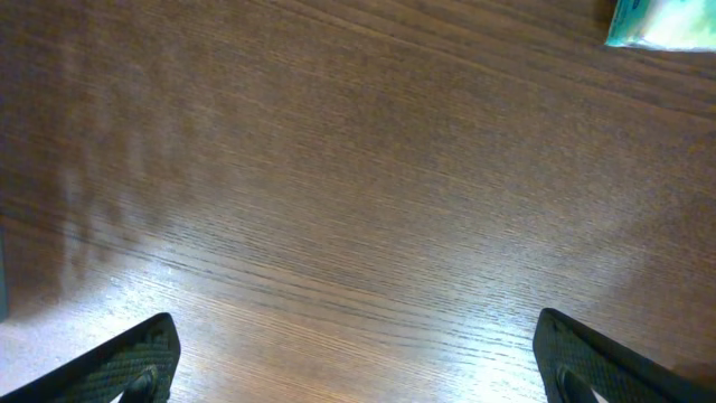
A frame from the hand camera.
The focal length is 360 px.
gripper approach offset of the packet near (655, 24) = 69 millimeters
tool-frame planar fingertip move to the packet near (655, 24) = 103 millimeters right, 73 millimeters up
